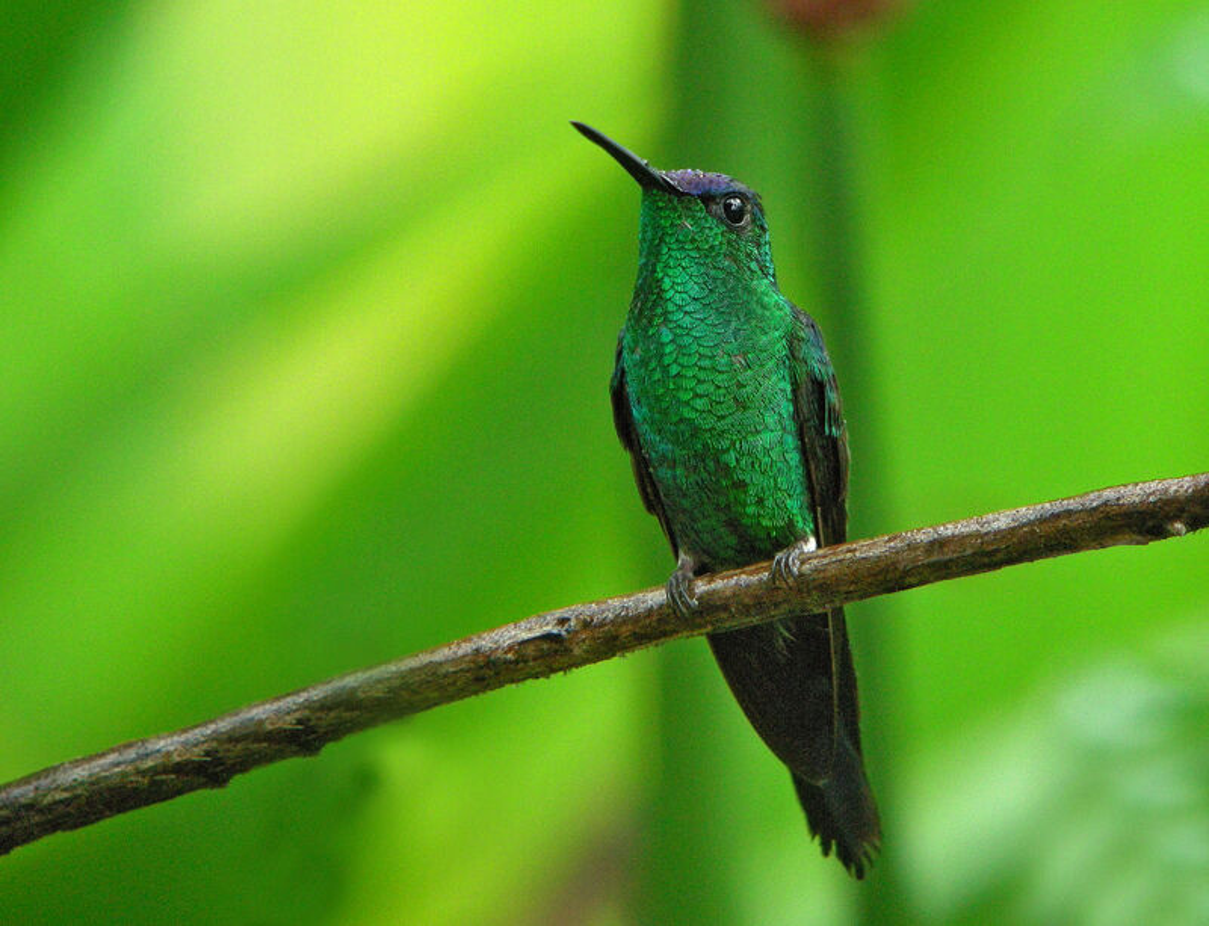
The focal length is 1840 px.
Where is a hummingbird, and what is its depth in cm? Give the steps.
Pixel: (747, 467)
Edge pixels: (668, 171), (850, 872)
Span in the image = √((850 - 668)² + (872 - 171)²) = 724 px
True span ≈ 8.8 cm
Distance = focal length · true span / span in the image = 1840 · 8.8 / 724 = 22.4 cm
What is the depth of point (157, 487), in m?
0.213
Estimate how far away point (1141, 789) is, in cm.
20.2
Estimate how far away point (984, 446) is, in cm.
23.4
